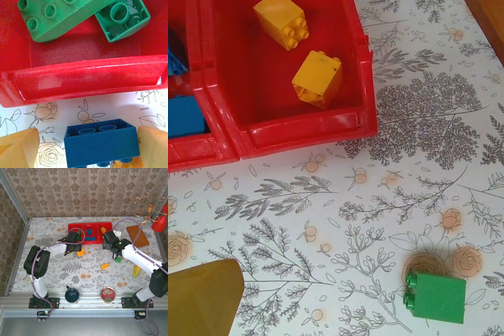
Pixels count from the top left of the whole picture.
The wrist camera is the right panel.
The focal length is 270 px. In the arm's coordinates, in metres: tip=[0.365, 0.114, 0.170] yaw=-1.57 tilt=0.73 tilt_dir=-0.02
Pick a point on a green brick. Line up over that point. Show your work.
Green brick: at (434, 297)
Where the gripper would land: (373, 259)
Gap right in the picture ≈ 0.046 m
Gap up in the picture ≈ -0.028 m
Picture right, in the arm's axes = (cos(yaw), sin(yaw)) = (cos(-1.57), sin(-1.57)) = (0.001, -1.000)
Picture up, in the arm's axes = (-sin(yaw), cos(yaw)) = (1.000, 0.001)
Move = gap right · picture right + gap up · picture up = 0.046 · (0.001, -1.000) + (-0.028) · (1.000, 0.001) = (-0.028, -0.046) m
New position = tip + move = (0.365, 0.114) + (-0.028, -0.046) = (0.337, 0.068) m
Length of the move = √((-0.028)² + (-0.046)²) = 0.054 m
Already lined up (within 0.02 m)? 0.054 ≥ 0.02, so no
